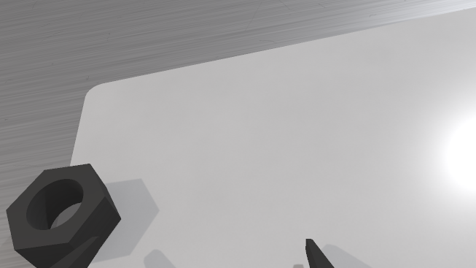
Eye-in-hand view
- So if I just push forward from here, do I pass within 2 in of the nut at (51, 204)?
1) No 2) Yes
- 1)
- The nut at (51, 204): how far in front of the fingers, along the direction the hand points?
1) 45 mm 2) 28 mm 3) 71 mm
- 2)
